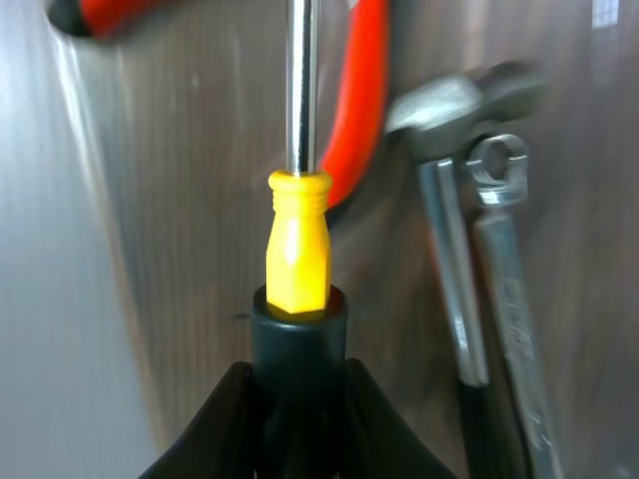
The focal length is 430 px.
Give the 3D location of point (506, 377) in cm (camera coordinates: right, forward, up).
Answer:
(6.3, 15.0, -4.6)

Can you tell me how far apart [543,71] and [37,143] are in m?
0.160

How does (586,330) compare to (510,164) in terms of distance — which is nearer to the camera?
(510,164)

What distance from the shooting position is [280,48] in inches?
5.02

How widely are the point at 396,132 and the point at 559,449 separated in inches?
6.01

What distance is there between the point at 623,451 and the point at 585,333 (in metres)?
0.066

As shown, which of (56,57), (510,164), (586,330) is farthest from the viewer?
(586,330)

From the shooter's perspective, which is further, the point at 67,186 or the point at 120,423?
the point at 120,423

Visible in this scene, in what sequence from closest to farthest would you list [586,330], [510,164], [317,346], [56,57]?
[317,346] < [56,57] < [510,164] < [586,330]

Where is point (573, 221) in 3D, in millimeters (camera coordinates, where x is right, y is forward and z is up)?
(90, 160, 6)

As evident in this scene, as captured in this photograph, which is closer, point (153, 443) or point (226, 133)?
point (226, 133)

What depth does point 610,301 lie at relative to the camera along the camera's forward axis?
6.81 inches

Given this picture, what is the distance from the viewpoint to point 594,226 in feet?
0.534

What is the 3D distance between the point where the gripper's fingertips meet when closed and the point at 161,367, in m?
0.073

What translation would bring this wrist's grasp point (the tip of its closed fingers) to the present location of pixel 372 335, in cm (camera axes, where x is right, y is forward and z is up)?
(2.6, 6.3, 0.0)

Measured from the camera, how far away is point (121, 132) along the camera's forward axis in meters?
0.126

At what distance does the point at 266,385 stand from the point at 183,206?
0.249ft

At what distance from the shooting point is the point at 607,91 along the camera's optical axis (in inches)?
5.95

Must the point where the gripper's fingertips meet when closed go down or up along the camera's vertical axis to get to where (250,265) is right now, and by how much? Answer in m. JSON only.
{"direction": "up", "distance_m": 0.026}

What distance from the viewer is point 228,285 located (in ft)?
0.474

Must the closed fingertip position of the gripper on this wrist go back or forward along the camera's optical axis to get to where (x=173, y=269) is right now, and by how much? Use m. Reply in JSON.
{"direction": "forward", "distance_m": 0.045}

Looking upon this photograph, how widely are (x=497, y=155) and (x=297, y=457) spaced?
106 millimetres

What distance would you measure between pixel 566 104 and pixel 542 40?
23 millimetres

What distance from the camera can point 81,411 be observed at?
0.146 metres

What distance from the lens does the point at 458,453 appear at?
17.9 cm

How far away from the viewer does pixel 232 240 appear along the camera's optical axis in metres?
0.141

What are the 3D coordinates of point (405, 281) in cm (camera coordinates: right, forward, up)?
(3.0, 15.5, -1.5)
